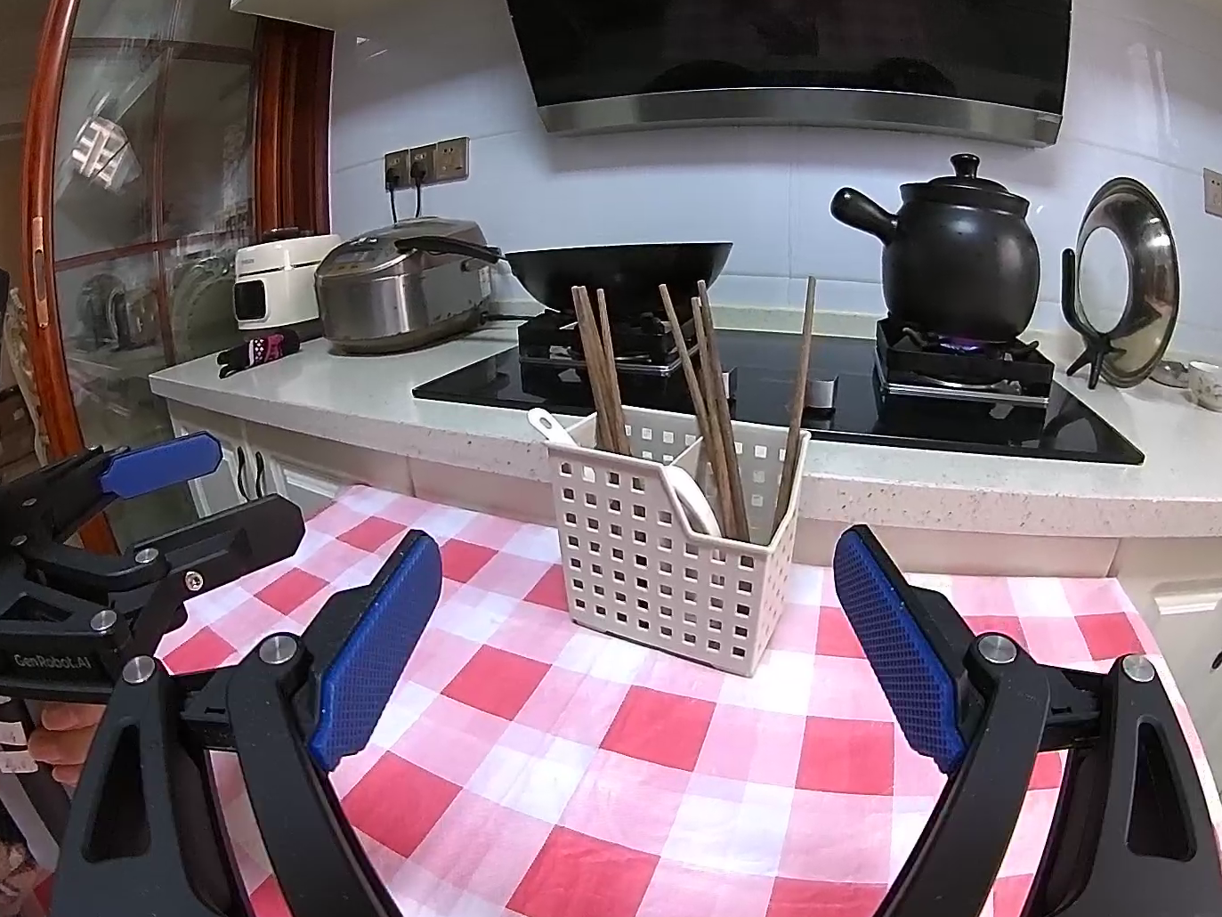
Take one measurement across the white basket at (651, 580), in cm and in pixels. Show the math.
True span ≈ 16.2 cm
Edge pixels: (648, 645), (684, 414)
Span in the image = √((684 − 648)² + (645 − 414)²) = 234 px
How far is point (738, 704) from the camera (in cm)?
29.6
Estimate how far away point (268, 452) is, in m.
0.697
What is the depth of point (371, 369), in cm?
75.7
